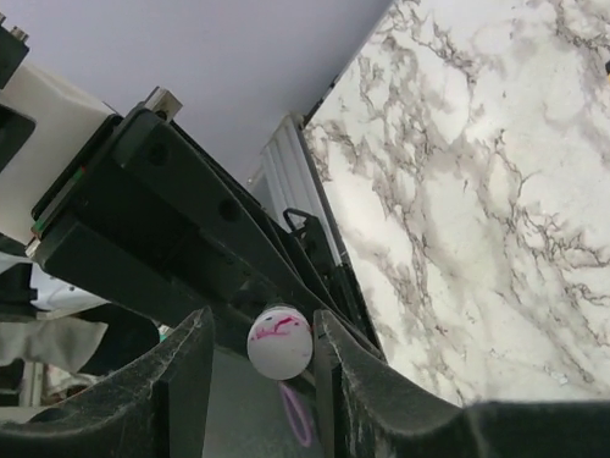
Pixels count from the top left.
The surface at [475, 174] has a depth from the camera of forty-five centimetres.
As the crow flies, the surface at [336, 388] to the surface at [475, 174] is forty centimetres.
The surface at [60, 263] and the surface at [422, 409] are thirteen centimetres apart.
